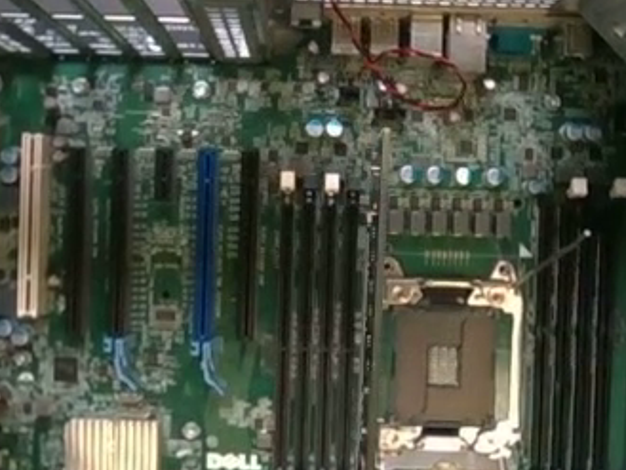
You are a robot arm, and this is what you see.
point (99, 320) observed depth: 363 mm
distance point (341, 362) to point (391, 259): 55 mm
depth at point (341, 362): 364 mm
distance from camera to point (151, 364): 365 mm
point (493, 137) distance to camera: 366 mm
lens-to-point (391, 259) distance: 366 mm
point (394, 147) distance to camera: 365 mm
